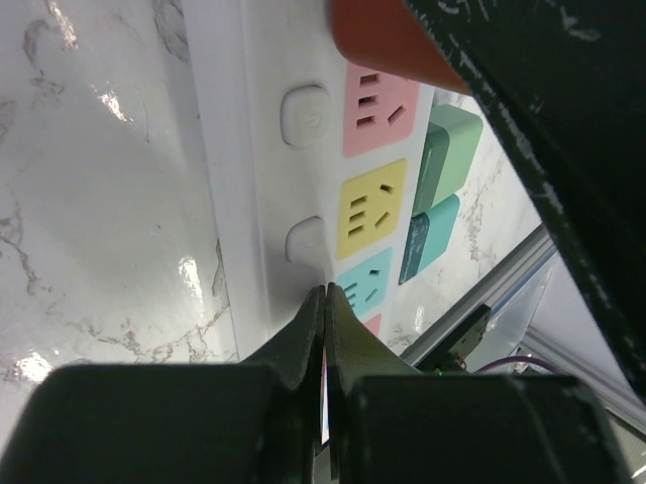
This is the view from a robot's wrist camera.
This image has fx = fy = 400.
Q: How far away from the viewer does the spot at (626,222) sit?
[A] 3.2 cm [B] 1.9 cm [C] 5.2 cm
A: C
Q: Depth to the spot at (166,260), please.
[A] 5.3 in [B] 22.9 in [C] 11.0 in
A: A
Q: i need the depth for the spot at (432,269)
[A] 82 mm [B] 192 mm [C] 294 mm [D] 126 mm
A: C
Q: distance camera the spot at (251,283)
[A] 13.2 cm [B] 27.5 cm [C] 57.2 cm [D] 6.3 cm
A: A
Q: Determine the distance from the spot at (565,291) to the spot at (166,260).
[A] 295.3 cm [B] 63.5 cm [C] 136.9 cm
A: B
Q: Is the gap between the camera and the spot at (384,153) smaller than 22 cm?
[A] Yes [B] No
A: A
